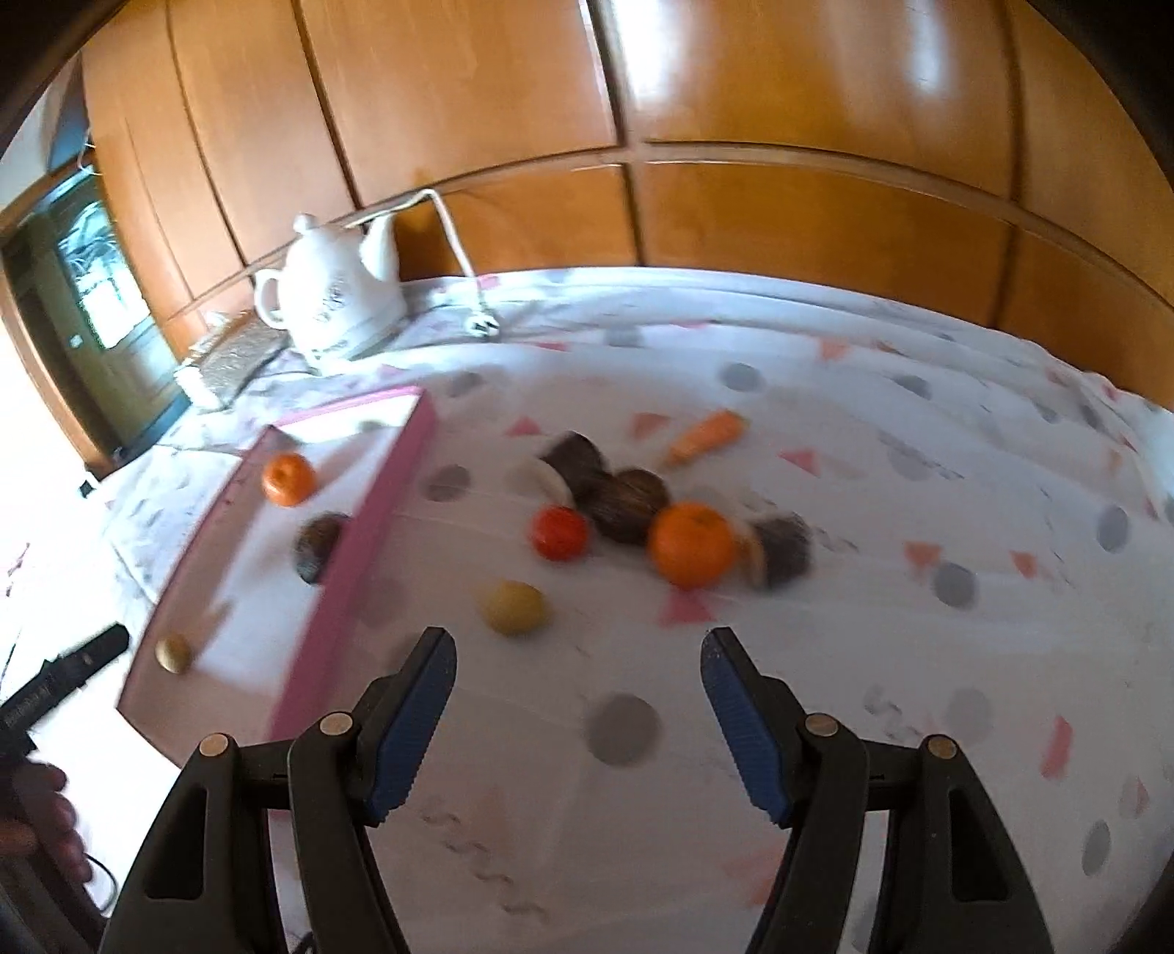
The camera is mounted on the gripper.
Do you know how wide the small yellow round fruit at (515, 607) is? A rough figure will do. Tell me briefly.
Around 29 mm across.
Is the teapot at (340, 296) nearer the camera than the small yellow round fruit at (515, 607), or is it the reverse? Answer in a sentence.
The small yellow round fruit sits closer.
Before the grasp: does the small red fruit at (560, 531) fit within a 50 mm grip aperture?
yes
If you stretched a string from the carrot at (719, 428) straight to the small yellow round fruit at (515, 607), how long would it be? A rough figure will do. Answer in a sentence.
The distance is about 159 mm.
